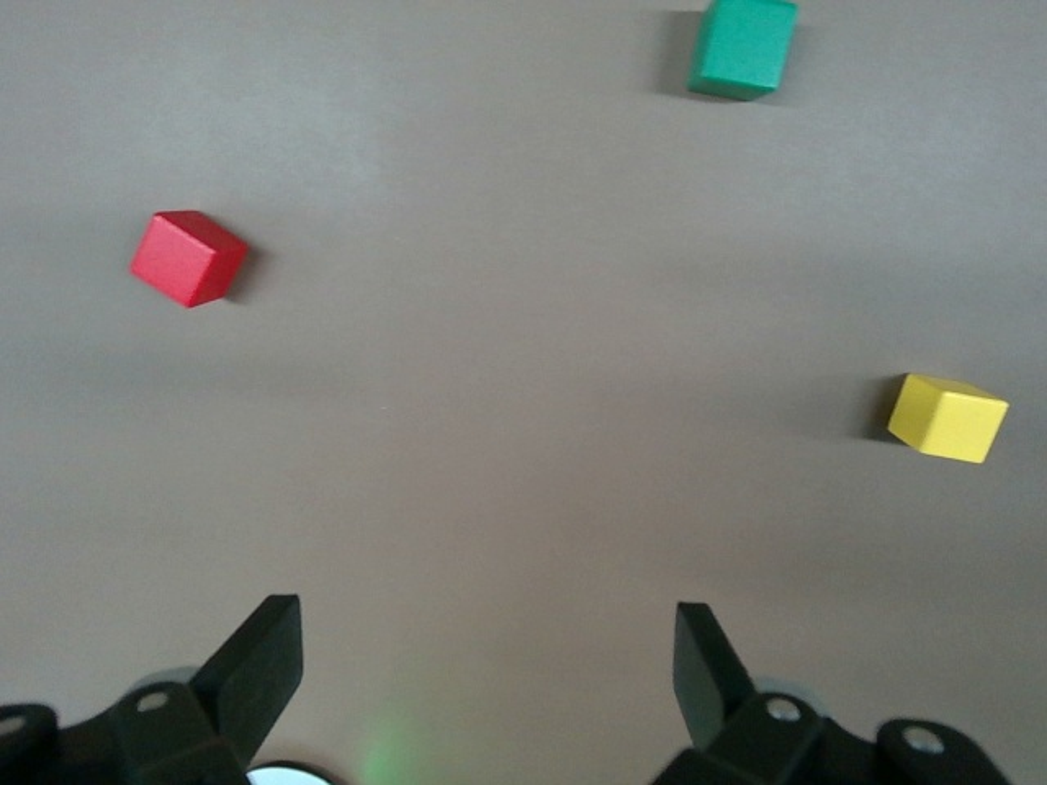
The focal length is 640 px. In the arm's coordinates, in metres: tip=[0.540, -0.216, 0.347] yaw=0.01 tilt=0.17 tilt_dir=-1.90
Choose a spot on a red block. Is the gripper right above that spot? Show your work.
Red block: at (187, 257)
Going straight down, the gripper lands at: (541, 365)
Offset right in the image ≈ -0.244 m
Offset up in the image ≈ 0.091 m
Image right, in the arm's axes = (cos(yaw), sin(yaw)) = (cos(0.01), sin(0.01)) = (1.000, 0.010)
Image up, in the arm's axes = (-sin(yaw), cos(yaw)) = (-0.010, 1.000)
Move = offset right × image right + offset up × image up = -0.244 × (1.000, 0.010) + 0.091 × (-0.010, 1.000) = (-0.245, 0.089) m
Target = tip + move = (0.540, -0.216) + (-0.245, 0.089) = (0.295, -0.127) m
Length of the move = √((-0.245)² + 0.089²) = 0.261 m
Lined up (within 0.02 m)? 0.261 ≥ 0.02, so no
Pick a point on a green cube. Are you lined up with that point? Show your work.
Green cube: at (743, 33)
Going straight down, the gripper lands at: (541, 365)
Offset right in the image ≈ 0.130 m
Offset up in the image ≈ 0.220 m
Image right, in the arm's axes = (cos(yaw), sin(yaw)) = (cos(0.01), sin(0.01)) = (1.000, 0.010)
Image up, in the arm's axes = (-sin(yaw), cos(yaw)) = (-0.010, 1.000)
Move = offset right × image right + offset up × image up = 0.130 × (1.000, 0.010) + 0.220 × (-0.010, 1.000) = (0.128, 0.221) m
Target = tip + move = (0.540, -0.216) + (0.128, 0.221) = (0.668, 0.005) m
Length of the move = √(0.128² + 0.221²) = 0.255 m
Lined up (within 0.02 m)? 0.255 ≥ 0.02, so no
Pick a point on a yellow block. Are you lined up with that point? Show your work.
Yellow block: at (946, 417)
Going straight down, the gripper lands at: (541, 365)
Offset right in the image ≈ 0.296 m
Offset up in the image ≈ -0.032 m
Image right, in the arm's axes = (cos(yaw), sin(yaw)) = (cos(0.01), sin(0.01)) = (1.000, 0.010)
Image up, in the arm's axes = (-sin(yaw), cos(yaw)) = (-0.010, 1.000)
Move = offset right × image right + offset up × image up = 0.296 × (1.000, 0.010) + (-0.032) × (-0.010, 1.000) = (0.296, -0.029) m
Target = tip + move = (0.540, -0.216) + (0.296, -0.029) = (0.836, -0.245) m
Length of the move = √(0.296² + (-0.029)²) = 0.297 m
Lined up (within 0.02 m)? 0.297 ≥ 0.02, so no
